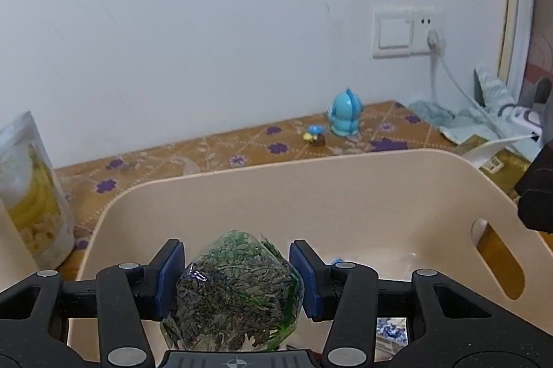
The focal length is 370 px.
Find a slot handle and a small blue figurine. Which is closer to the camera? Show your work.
Slot handle: pixel (504, 262), depth ≈ 30.2 cm
Small blue figurine: pixel (345, 112), depth ≈ 52.0 cm
Comparison: 30.2 < 52.0
Closer to the camera: slot handle
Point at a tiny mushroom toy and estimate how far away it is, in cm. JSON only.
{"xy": [315, 135], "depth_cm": 52.0}
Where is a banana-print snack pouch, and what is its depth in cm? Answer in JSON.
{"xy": [37, 192], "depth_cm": 34.1}
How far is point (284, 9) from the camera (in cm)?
51.5
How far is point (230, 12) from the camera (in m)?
0.497
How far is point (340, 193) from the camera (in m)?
0.298
